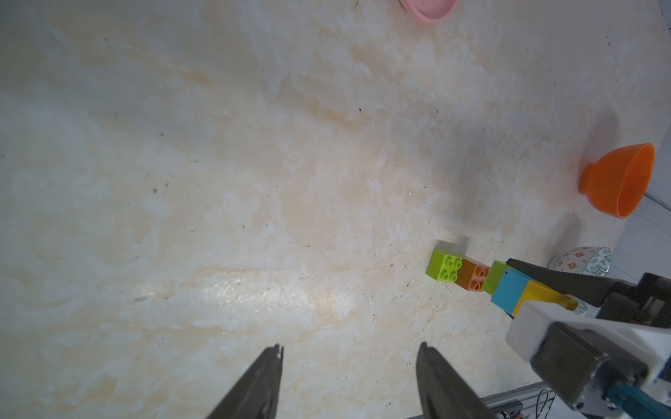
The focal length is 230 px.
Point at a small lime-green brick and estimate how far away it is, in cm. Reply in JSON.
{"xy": [444, 264], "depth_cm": 27.7}
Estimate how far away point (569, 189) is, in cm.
39.5
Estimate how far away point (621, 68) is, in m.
0.373
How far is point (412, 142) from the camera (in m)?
0.237
